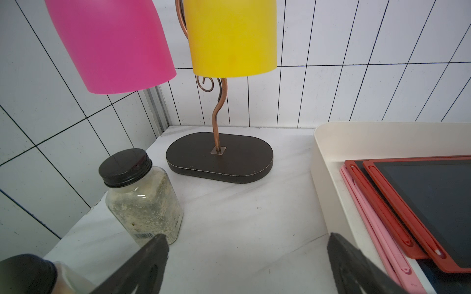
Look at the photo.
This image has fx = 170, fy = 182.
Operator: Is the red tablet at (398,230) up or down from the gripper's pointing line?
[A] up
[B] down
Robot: [B]
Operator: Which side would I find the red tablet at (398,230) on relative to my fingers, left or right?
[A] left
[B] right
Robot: [B]
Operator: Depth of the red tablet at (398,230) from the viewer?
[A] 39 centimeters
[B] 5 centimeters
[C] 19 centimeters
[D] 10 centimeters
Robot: [C]
